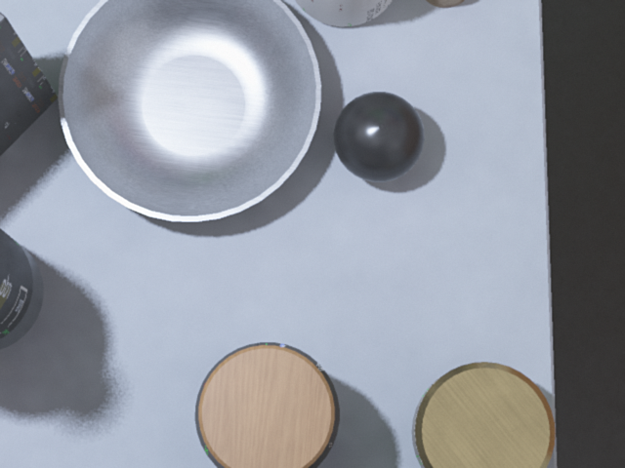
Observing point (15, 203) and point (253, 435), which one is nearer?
point (253, 435)

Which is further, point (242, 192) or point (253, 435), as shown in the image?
point (242, 192)

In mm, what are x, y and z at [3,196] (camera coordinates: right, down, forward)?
(-197, -24, 1001)

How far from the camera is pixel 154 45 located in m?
1.011

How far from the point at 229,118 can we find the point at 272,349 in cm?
18.6

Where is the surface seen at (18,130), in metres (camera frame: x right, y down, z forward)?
(-0.186, -0.066, 0.993)

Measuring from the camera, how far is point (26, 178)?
3.290 feet

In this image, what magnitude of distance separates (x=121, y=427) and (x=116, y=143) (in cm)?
17.9

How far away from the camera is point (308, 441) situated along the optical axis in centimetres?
87.9

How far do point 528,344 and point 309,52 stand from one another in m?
0.229

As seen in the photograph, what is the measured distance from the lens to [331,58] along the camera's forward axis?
101.6 cm

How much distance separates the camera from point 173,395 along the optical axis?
3.223 feet

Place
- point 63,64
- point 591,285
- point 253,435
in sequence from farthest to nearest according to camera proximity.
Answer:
point 591,285 > point 63,64 > point 253,435

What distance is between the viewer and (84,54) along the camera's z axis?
0.987 metres

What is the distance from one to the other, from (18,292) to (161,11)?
8.40 inches

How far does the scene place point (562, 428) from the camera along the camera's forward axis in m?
1.761

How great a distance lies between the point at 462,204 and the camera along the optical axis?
1002 millimetres
